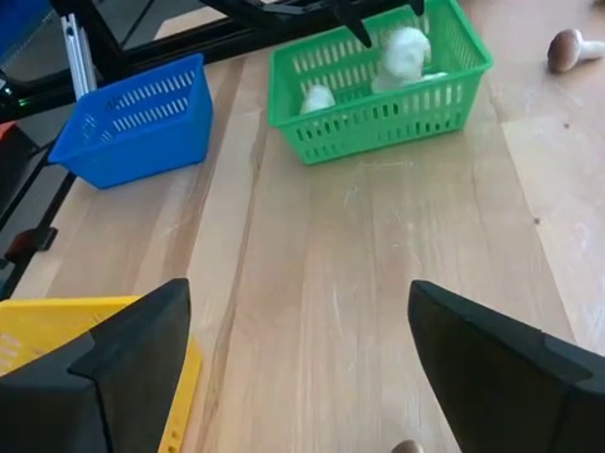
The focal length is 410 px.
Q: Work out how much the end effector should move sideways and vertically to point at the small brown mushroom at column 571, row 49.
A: right: 0.211 meters, up: 0.074 meters
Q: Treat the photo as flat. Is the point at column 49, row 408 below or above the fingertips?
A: below
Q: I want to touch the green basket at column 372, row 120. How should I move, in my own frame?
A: right: 0.067 meters, up: 0.026 meters, forward: 0.206 meters
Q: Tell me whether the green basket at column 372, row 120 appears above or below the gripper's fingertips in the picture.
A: above
